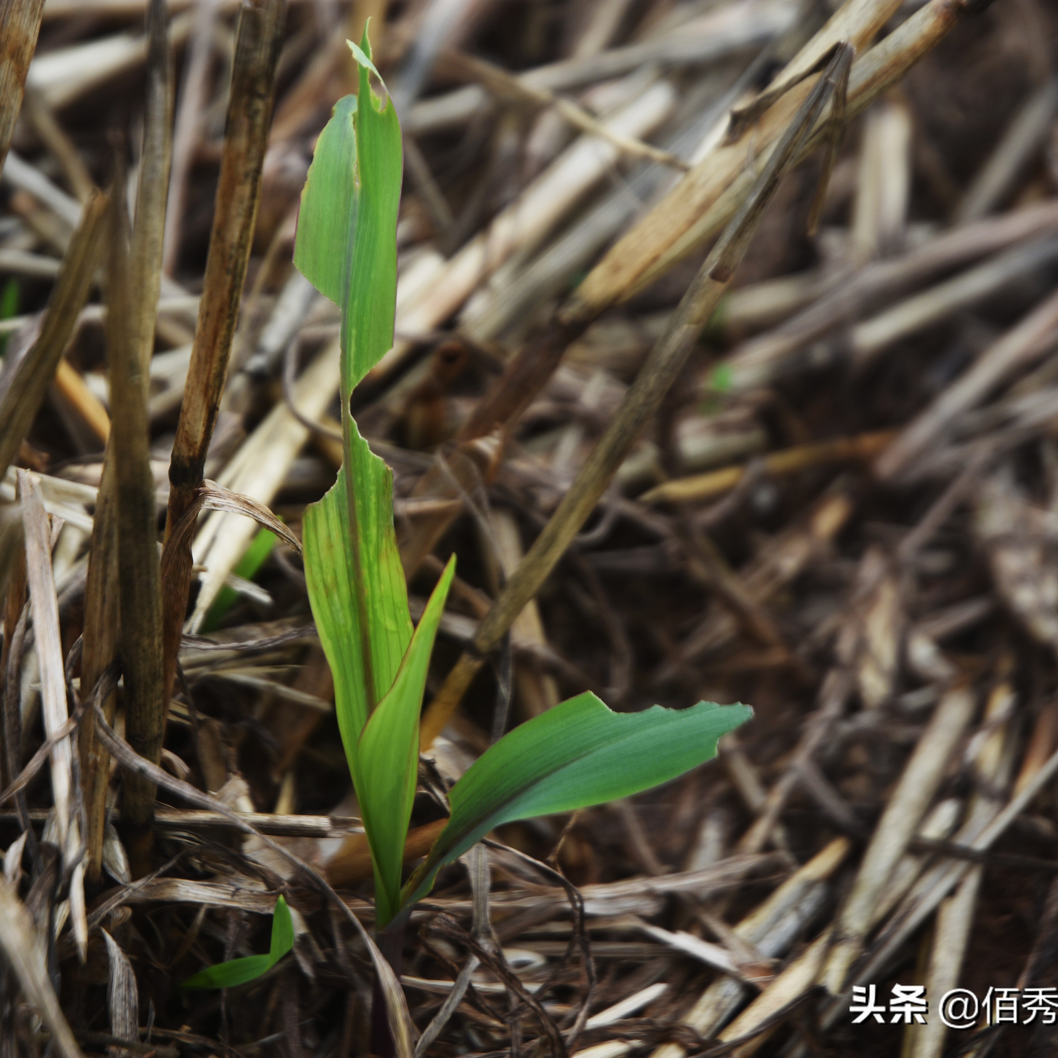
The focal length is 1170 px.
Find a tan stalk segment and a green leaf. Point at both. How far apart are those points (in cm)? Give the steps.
Tan stalk segment: pixel (645, 392), depth ≈ 18.8 cm
Green leaf: pixel (397, 759), depth ≈ 17.8 cm
Gap in the image plane ≈ 7.0 cm
Depth gap = 18.8 − 17.8 = 1.0 cm
Total distance = √(gap in the image plane² + depth gap²) = √(7.0² + 1.0²) = 7.1 cm
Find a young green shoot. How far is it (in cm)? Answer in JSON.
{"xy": [375, 578], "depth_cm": 18.5}
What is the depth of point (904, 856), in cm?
25.3
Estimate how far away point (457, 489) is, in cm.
24.1
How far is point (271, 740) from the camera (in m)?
0.231
